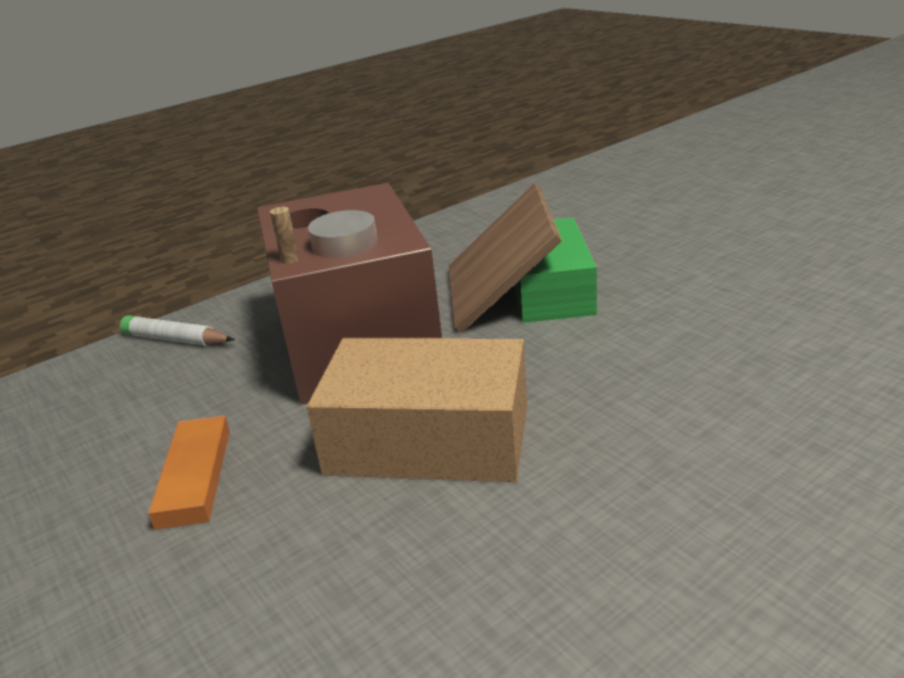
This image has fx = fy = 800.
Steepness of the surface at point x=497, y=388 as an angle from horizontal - 0 degrees
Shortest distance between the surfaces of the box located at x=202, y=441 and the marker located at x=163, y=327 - 0.09 meters
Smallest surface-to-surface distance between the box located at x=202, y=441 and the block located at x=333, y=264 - 0.04 meters
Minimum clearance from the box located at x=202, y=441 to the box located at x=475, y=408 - 0.05 meters
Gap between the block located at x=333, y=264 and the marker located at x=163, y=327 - 0.03 meters
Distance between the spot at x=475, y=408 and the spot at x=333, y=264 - 0.12 meters
